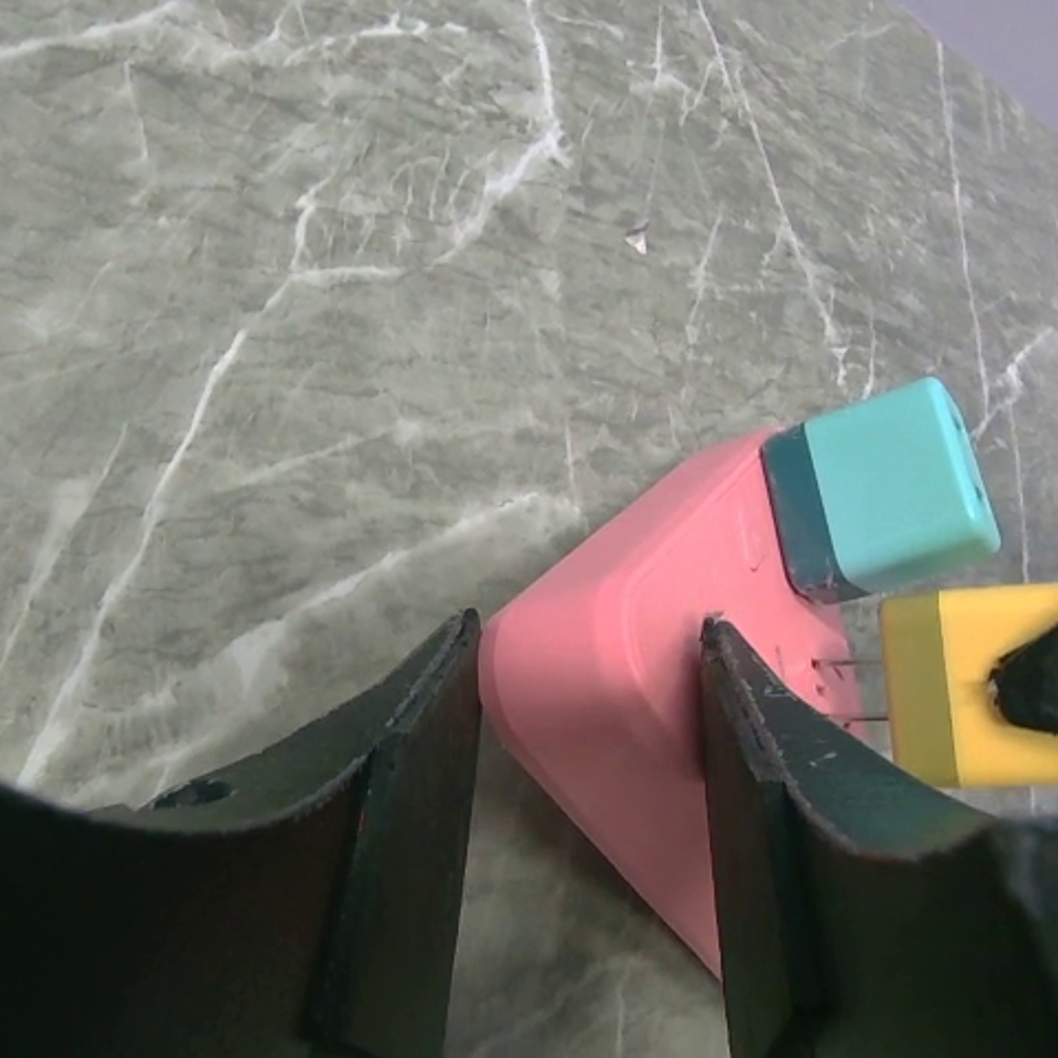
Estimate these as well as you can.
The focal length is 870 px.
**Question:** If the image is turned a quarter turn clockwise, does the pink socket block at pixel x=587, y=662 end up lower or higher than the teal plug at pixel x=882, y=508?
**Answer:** higher

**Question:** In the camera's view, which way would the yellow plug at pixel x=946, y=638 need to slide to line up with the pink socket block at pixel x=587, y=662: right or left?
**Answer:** left

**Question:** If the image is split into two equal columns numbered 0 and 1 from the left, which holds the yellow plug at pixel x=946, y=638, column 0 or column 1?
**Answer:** column 1

